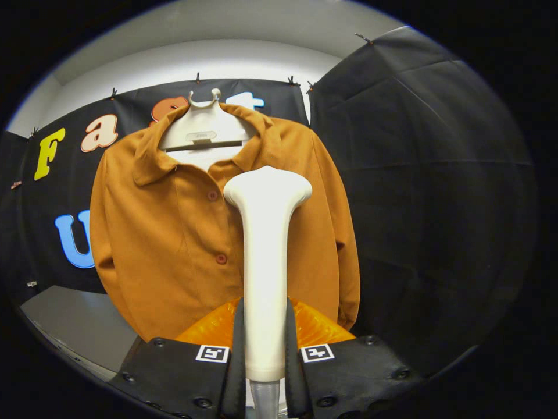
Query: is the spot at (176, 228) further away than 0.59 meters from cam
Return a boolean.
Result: false
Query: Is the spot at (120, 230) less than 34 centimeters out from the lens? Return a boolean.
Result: true
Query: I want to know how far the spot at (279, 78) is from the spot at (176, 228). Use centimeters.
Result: 131.3 centimeters
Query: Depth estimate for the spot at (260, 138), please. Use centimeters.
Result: 27.8 centimeters
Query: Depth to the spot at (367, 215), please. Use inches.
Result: 28.7 inches
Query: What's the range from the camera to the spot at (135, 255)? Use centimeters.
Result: 22.1 centimeters
